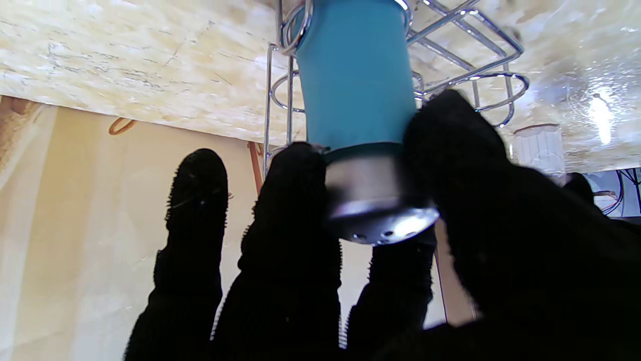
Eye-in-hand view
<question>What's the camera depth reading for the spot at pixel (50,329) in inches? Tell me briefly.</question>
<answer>Depth: 8.9 inches.</answer>
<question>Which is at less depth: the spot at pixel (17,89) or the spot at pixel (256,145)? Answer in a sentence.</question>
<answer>The spot at pixel (17,89) is the nearer one.</answer>
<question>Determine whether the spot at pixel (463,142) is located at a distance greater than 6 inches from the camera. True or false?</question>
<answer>false</answer>
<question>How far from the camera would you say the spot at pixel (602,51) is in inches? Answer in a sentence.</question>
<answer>That's 7.1 inches.</answer>
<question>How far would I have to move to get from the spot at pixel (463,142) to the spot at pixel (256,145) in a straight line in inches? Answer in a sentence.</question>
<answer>It comes to 14.0 inches.</answer>
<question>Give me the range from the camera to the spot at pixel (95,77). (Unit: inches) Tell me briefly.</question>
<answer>8.6 inches or so.</answer>
